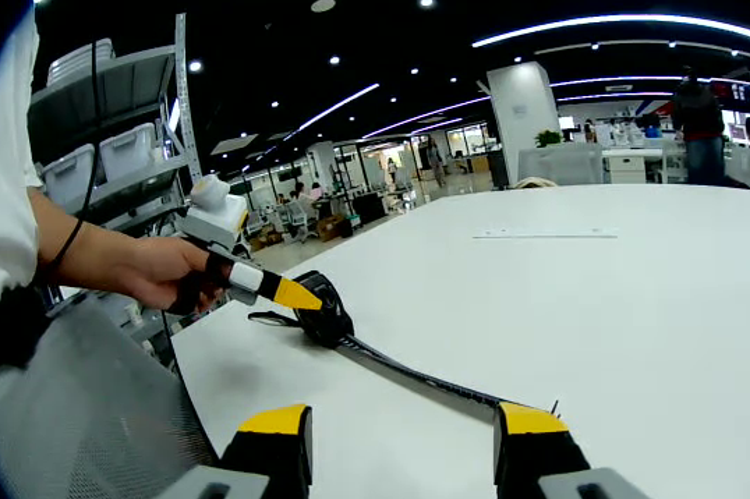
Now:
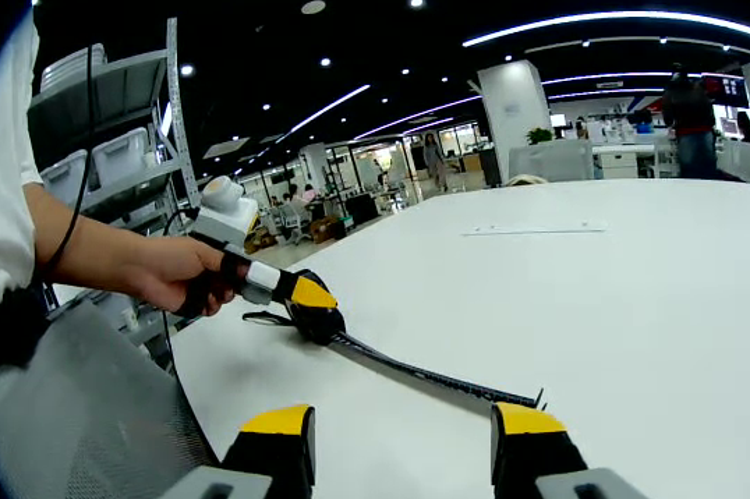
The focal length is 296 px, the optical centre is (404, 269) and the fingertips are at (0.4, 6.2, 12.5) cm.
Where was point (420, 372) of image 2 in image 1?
[432, 381]
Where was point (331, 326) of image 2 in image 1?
[337, 329]
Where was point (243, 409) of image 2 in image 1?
[244, 408]
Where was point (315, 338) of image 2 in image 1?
[322, 339]
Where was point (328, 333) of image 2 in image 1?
[335, 336]
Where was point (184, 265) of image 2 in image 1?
[172, 265]
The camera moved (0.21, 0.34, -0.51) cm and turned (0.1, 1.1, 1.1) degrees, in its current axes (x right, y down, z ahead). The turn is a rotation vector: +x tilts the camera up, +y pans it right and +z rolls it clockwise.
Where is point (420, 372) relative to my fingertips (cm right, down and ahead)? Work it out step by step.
In image 1: (432, 381)
Lens distortion: small
Without the rotation = (432, 381) rotated by (-0.1, -1.1, -1.1) degrees = (428, 381)
Parallax in y = 381 - 372 = 9 px, too small to triangulate
Estimated depth ≈ 23.8 cm
Right of the camera ≈ 1.4 cm
Down from the camera ≈ 8.7 cm
Offset = (right, down, depth) - fingertips = (1.4, 8.7, 23.8) - (0.4, 6.2, 12.5) = (1.0, 2.5, 11.3) cm
If I closed now, would that point be between the fingertips? no
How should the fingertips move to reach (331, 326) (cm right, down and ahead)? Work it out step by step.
In image 1: (337, 329)
Lens distortion: small
Without the rotation = (337, 329) rotated by (-0.1, -1.1, -1.1) degrees = (332, 331)
Parallax in y = 331 - 326 = 5 px, too small to triangulate
Estimated depth ≈ 33.8 cm
Right of the camera ≈ -8.6 cm
Down from the camera ≈ 6.8 cm
Offset = (right, down, depth) - fingertips = (-8.6, 6.8, 33.8) - (0.4, 6.2, 12.5) = (-9.0, 0.6, 21.3) cm
If I closed now, would that point be between the fingertips? no
